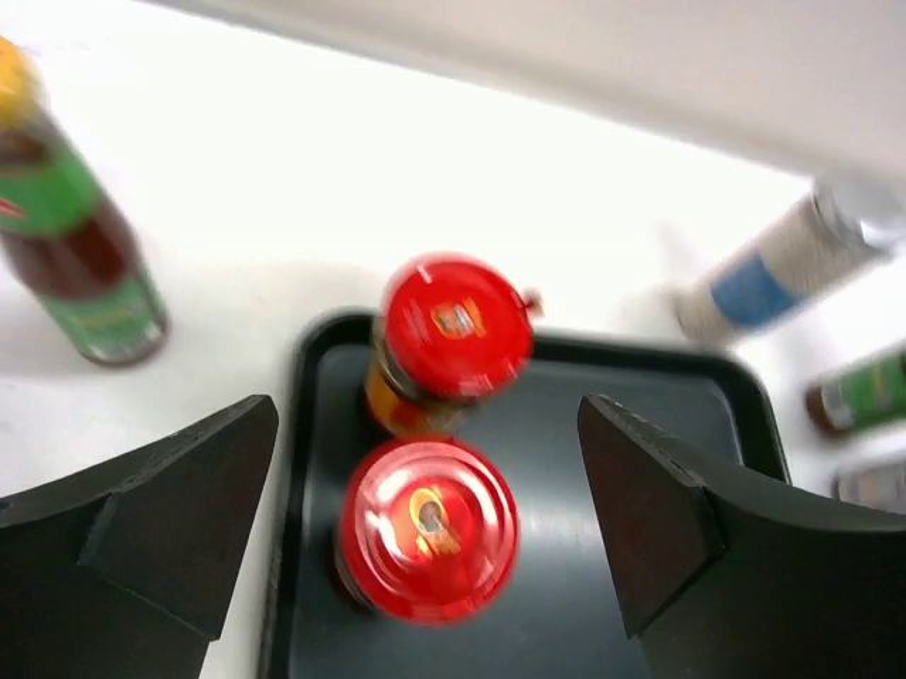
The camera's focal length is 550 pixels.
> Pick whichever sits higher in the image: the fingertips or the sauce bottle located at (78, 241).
the sauce bottle located at (78, 241)
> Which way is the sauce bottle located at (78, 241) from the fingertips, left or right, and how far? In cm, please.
14.6 centimeters to the left
